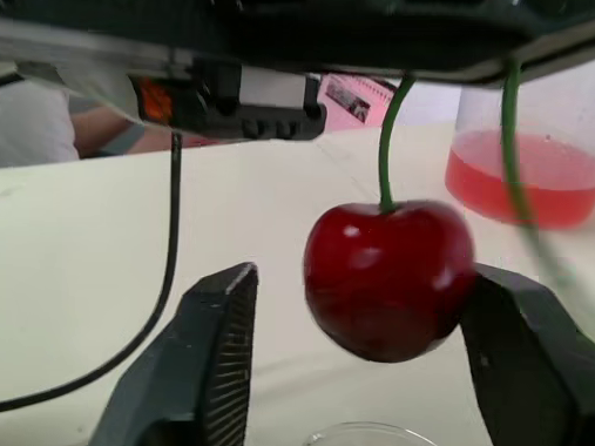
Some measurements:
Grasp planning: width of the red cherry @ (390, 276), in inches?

1.2 in

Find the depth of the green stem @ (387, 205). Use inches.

3.5 in

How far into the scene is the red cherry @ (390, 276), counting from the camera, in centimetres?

7.8 cm

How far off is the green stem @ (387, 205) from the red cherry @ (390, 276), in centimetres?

1.6 cm

